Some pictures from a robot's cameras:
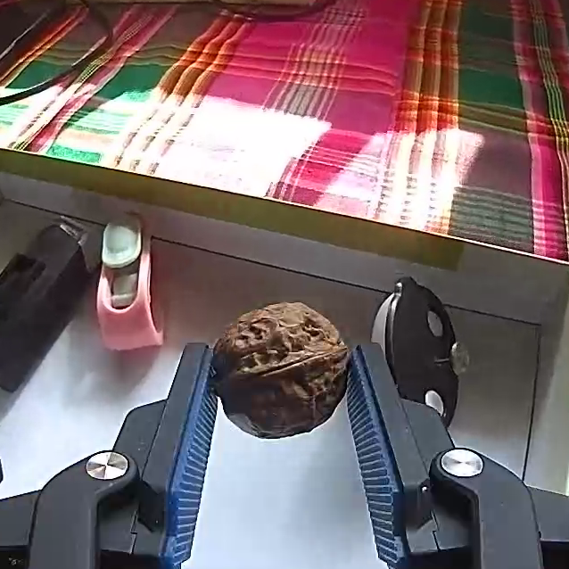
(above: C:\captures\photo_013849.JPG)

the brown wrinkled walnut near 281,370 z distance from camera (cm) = 10.7
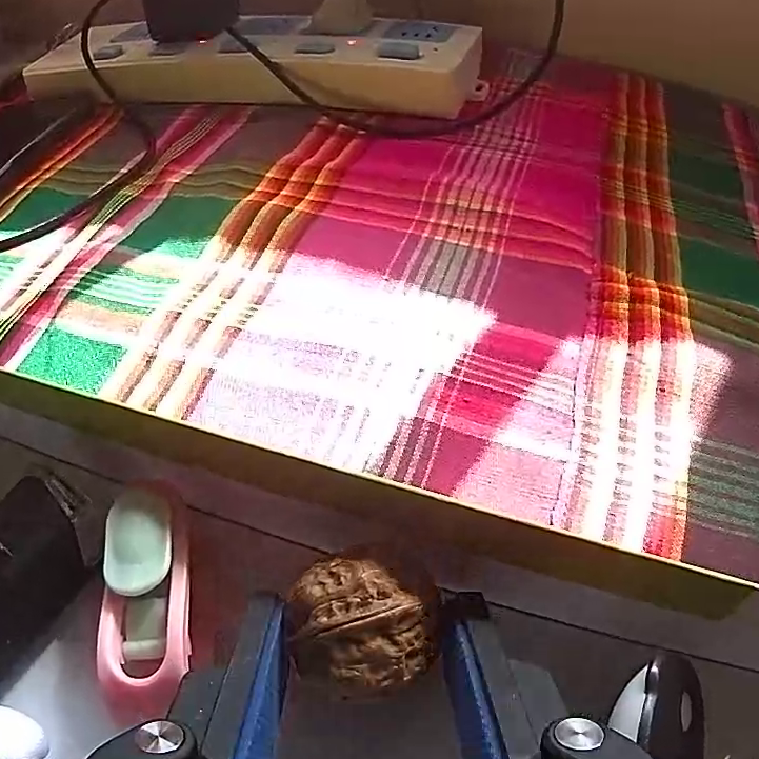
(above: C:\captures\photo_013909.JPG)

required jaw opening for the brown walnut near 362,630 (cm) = 2.8
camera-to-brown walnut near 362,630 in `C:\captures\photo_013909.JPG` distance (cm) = 10.8
